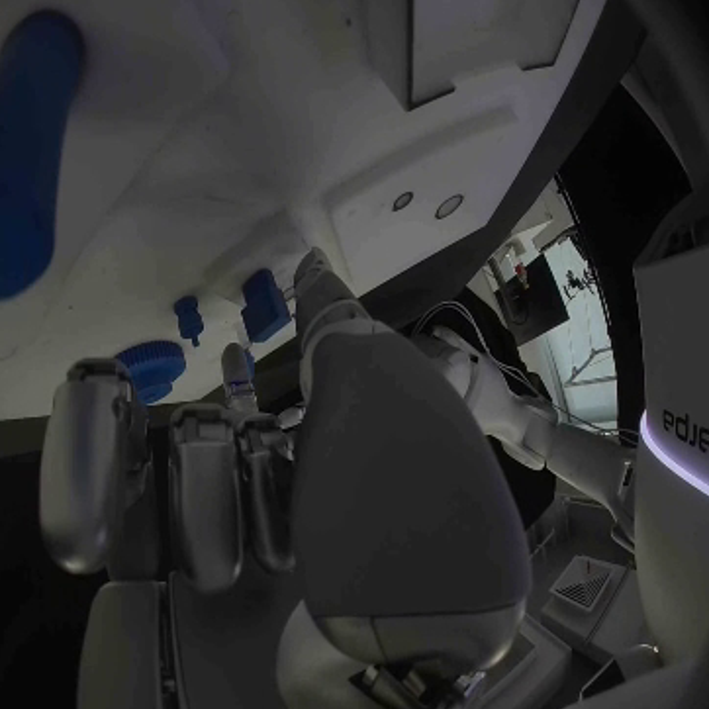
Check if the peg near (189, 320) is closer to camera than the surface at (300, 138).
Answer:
no
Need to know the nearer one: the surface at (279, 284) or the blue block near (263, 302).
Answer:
the blue block near (263, 302)
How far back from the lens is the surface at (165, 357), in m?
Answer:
0.141 m
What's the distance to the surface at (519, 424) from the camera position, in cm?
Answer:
46.7 cm
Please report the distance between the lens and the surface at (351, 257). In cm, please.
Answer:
17.7 cm
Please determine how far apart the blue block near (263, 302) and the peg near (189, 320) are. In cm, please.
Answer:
4.3 cm
